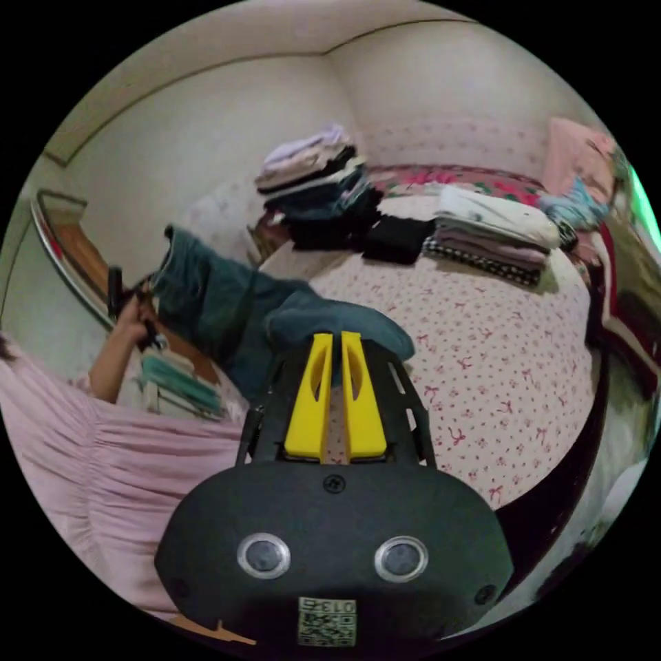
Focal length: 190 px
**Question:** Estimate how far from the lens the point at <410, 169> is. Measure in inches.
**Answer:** Around 66.4 inches.

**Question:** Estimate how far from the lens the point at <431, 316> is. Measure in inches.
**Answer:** Around 17.3 inches.

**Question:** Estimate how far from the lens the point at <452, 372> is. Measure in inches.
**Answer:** Around 13.6 inches.

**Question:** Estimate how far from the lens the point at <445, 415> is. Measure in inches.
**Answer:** Around 12.0 inches.

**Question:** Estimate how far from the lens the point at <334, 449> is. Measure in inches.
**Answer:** Around 13.4 inches.

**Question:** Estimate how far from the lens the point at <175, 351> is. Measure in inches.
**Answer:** Around 40.4 inches.

